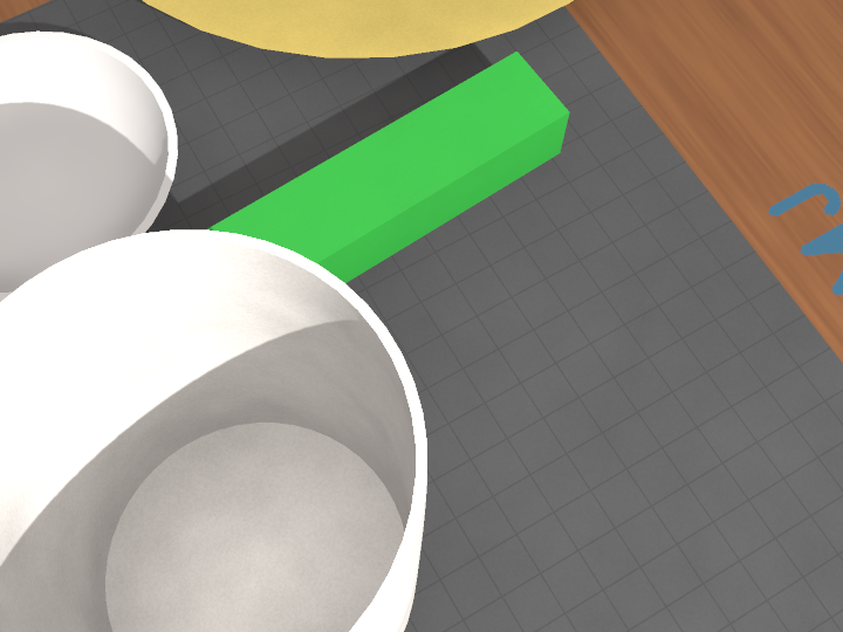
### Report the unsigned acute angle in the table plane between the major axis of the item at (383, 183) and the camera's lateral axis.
34°

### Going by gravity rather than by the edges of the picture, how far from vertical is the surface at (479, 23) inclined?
82°

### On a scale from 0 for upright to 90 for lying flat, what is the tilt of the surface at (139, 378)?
1°

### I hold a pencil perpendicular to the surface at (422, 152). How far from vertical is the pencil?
0°

